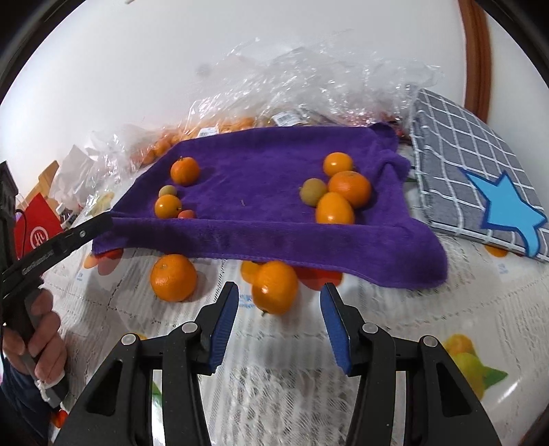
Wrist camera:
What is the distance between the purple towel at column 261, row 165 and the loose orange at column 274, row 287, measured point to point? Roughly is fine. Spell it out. twenty centimetres
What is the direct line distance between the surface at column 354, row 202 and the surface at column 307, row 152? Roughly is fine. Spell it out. fourteen centimetres
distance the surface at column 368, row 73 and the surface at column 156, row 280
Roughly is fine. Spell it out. thirty-seven centimetres
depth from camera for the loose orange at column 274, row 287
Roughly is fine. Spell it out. thirteen centimetres
